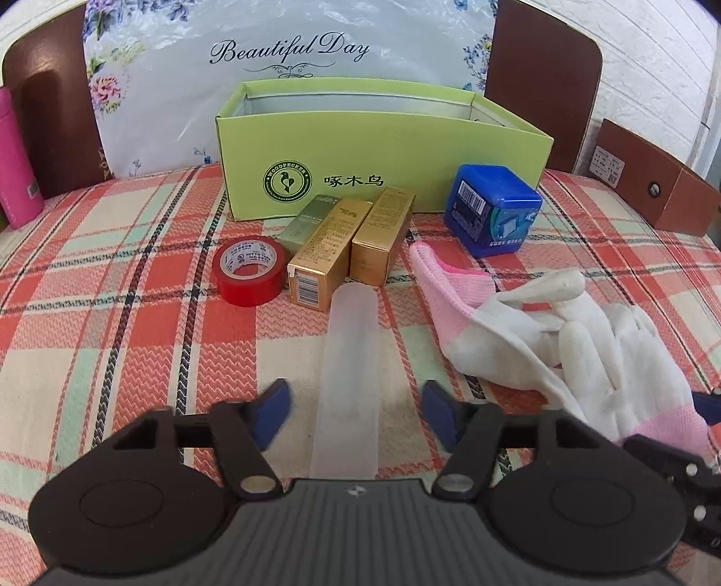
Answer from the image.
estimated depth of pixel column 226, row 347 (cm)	17.3
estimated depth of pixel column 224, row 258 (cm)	19.4
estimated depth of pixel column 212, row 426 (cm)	8.2
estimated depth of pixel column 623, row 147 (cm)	35.6
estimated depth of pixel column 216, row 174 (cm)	31.0
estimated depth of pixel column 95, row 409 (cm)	13.4
